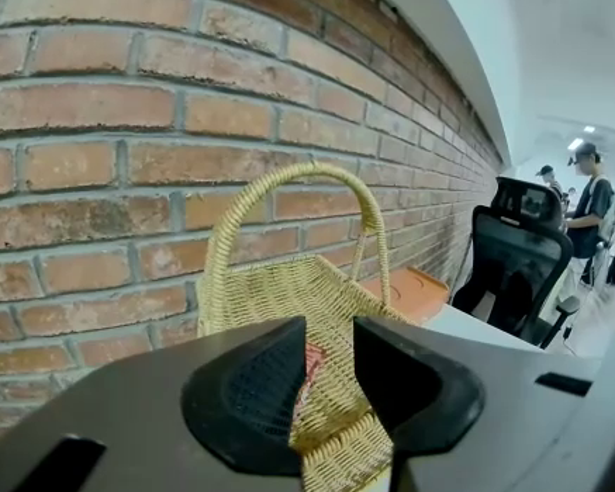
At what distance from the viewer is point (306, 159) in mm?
307

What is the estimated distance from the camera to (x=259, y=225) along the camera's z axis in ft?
0.997

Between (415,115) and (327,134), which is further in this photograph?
(415,115)

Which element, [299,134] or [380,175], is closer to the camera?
[299,134]

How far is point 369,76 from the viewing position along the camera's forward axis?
311 mm

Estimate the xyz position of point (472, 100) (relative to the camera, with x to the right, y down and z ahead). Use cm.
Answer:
(63.2, -54.7, 56.0)

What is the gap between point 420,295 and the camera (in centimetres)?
47.4

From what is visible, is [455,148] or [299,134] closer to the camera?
[299,134]

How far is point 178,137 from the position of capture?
0.198 meters

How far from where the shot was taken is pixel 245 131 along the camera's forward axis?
239 mm

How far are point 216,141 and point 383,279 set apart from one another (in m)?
0.239

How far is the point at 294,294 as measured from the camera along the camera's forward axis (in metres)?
0.258

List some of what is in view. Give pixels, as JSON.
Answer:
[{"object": "wicker basket", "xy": [279, 186]}]

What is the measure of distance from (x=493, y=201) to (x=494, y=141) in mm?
682

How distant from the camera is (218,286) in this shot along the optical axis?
0.114 m

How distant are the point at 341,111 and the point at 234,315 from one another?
1.112 feet

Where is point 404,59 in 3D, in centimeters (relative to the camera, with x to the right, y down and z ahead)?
(21.7, -42.2, 34.3)

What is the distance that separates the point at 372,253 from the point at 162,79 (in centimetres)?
51.8
